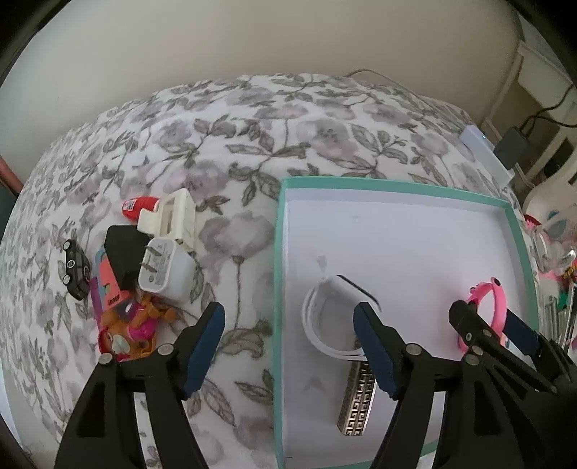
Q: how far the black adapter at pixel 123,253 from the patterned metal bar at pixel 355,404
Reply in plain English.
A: The estimated distance from the patterned metal bar at pixel 355,404 to the black adapter at pixel 123,253 is 8.2 in.
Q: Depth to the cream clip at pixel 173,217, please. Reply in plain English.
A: The distance between the lens and the cream clip at pixel 173,217 is 6.6 in.
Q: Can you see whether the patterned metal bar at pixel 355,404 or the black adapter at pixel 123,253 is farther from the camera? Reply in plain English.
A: Comparing the black adapter at pixel 123,253 and the patterned metal bar at pixel 355,404, the more distant object is the black adapter.
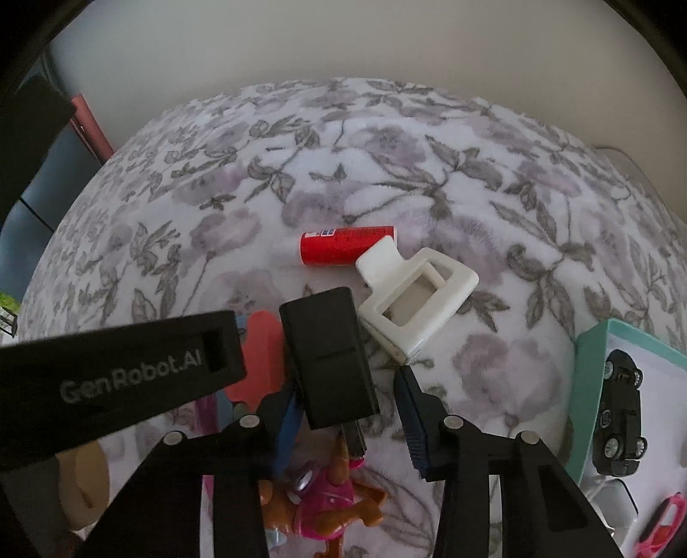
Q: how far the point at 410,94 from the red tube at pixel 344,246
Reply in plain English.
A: The estimated distance from the red tube at pixel 344,246 to the point at 410,94 is 10.7 in.
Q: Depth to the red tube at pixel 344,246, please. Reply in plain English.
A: The distance between the lens and the red tube at pixel 344,246 is 5.4 in.
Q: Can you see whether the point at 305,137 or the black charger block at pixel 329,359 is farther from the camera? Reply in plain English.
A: Comparing the black charger block at pixel 329,359 and the point at 305,137, the more distant object is the point at 305,137.
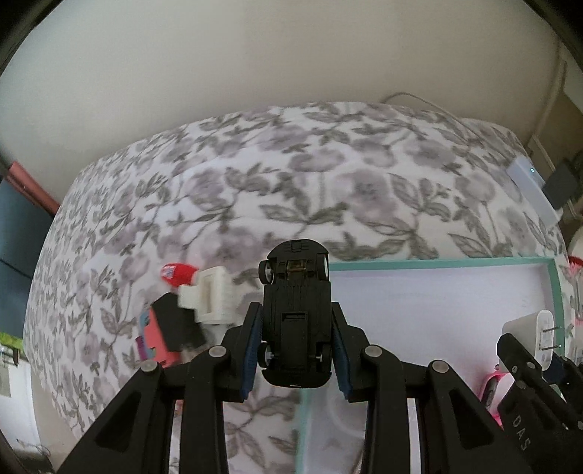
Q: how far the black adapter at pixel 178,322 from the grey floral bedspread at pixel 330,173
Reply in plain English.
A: The estimated distance from the grey floral bedspread at pixel 330,173 to the black adapter at pixel 178,322 is 9.1 in.
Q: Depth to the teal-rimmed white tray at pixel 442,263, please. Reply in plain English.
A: The distance between the lens and the teal-rimmed white tray at pixel 442,263 is 6.6 in.
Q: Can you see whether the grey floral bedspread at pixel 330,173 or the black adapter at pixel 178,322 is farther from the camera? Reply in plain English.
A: Comparing the black adapter at pixel 178,322 and the grey floral bedspread at pixel 330,173, the more distant object is the grey floral bedspread.
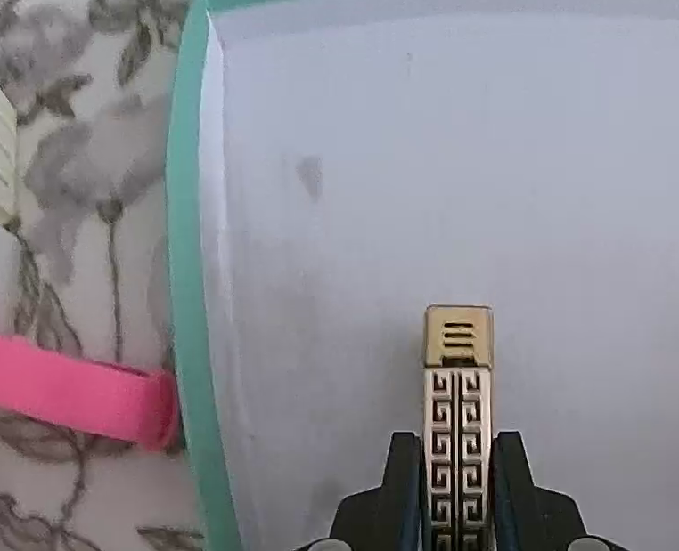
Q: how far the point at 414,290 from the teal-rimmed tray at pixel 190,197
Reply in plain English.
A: The estimated distance from the teal-rimmed tray at pixel 190,197 to the point at 414,290 is 2.6 in.
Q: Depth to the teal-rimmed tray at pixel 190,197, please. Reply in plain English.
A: The distance between the lens and the teal-rimmed tray at pixel 190,197 is 5.6 in.
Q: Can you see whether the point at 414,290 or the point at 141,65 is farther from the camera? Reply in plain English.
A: Comparing the point at 141,65 and the point at 414,290, the more distant object is the point at 141,65.
